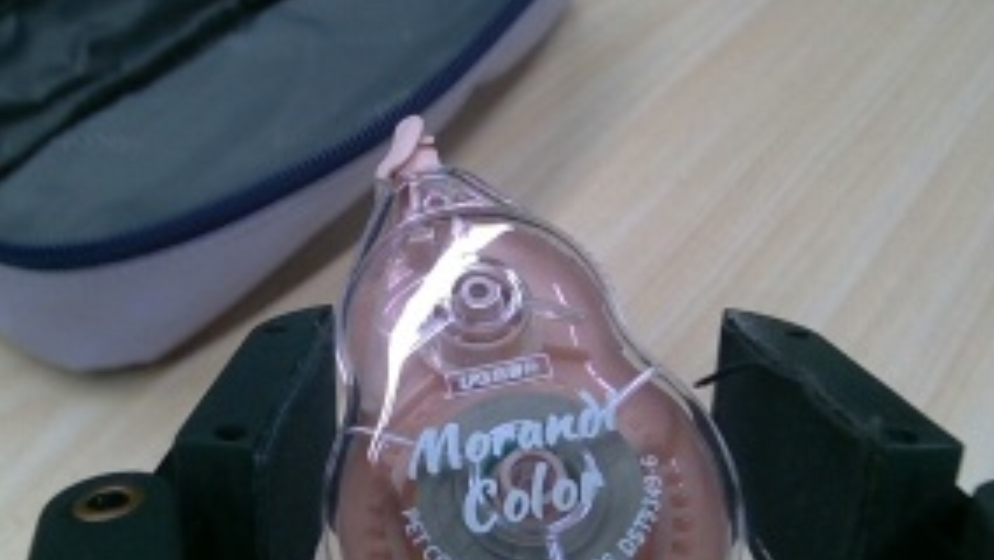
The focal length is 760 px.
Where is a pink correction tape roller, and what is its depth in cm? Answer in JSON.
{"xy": [537, 505], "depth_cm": 7.9}
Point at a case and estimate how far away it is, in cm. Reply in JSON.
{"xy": [134, 85], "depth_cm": 24.5}
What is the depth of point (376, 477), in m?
0.083
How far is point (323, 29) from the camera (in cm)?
26.0
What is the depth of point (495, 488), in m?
0.079
